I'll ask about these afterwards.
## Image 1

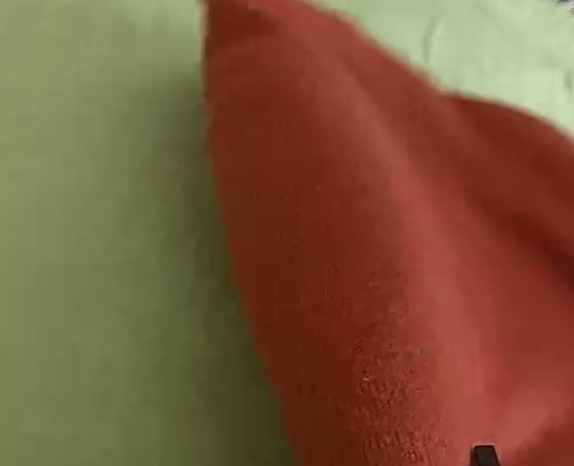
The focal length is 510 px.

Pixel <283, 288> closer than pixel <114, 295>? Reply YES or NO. YES.
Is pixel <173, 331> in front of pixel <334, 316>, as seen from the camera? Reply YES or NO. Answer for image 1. NO.
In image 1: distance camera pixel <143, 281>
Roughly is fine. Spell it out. One hundred eighty-two millimetres.
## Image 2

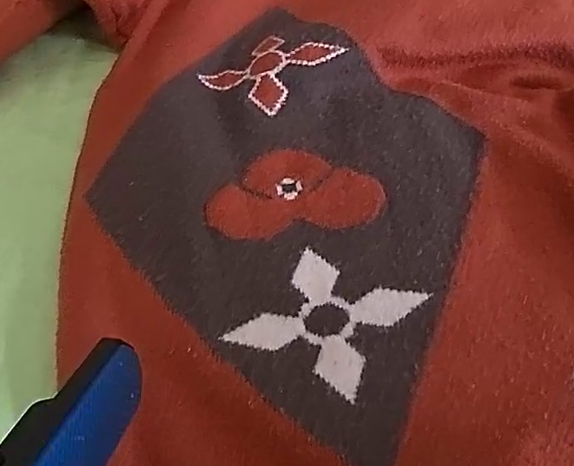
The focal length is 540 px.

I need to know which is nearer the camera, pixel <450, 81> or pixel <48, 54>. Pixel <450, 81>.
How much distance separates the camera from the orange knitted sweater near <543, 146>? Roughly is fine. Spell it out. Two hundred eleven millimetres.
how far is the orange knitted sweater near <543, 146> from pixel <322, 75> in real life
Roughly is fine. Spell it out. One hundred seven millimetres.
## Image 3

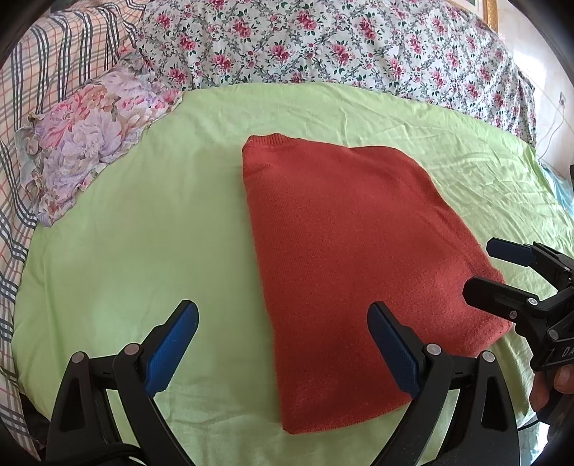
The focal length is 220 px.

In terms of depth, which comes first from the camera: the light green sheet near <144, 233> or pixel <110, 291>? Pixel <110, 291>.
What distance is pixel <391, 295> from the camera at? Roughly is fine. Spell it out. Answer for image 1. One hundred fourteen millimetres.
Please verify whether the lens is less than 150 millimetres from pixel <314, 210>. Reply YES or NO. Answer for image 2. NO.
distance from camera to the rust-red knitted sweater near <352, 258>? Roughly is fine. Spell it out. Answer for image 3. One hundred sixty-eight millimetres.
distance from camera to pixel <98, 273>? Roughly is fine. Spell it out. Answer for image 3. One hundred ninety-eight millimetres.
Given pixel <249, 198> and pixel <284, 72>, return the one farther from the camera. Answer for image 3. Pixel <284, 72>.
